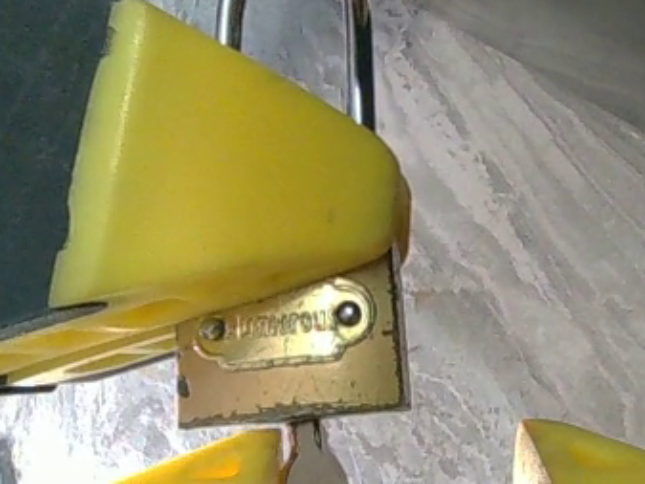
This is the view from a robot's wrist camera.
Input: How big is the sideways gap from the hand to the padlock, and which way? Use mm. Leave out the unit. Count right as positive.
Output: -12
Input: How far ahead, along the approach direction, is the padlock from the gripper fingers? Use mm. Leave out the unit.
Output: 5
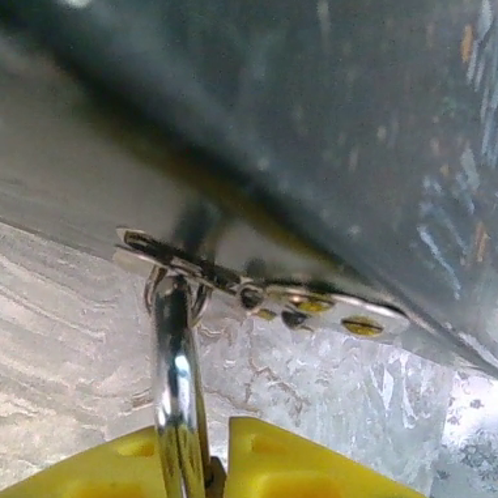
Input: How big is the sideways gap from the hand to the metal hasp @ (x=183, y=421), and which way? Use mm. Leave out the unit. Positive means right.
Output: -2
